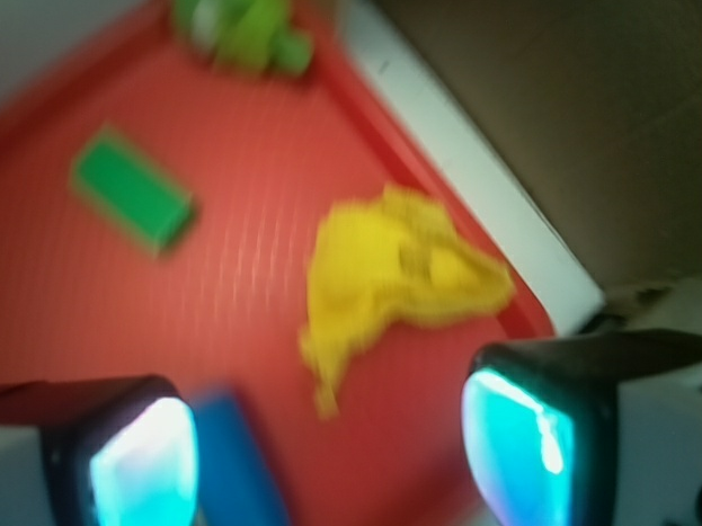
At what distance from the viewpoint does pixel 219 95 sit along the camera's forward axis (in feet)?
0.699

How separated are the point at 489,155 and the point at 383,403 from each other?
16.8 cm

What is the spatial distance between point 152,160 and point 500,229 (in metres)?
0.213

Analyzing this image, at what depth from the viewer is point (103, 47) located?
19.5cm

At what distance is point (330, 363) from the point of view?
0.646 feet

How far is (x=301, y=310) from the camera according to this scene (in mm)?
204

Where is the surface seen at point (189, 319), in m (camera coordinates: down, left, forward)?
(0.030, 0.087, 0.195)

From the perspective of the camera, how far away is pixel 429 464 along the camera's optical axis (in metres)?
0.199

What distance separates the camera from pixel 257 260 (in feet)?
0.672

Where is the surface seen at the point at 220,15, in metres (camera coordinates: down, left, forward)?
(-0.135, 0.070, 0.192)

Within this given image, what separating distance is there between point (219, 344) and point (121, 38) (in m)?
0.184

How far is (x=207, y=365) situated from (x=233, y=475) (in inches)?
2.25

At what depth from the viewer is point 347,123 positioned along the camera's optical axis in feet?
0.727

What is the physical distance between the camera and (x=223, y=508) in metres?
0.163

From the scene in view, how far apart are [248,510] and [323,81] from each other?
0.232m

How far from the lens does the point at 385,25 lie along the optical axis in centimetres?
24.5

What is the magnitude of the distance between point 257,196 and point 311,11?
0.365 feet

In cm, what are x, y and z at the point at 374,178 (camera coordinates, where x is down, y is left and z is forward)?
(-5.0, -1.4, 22.0)
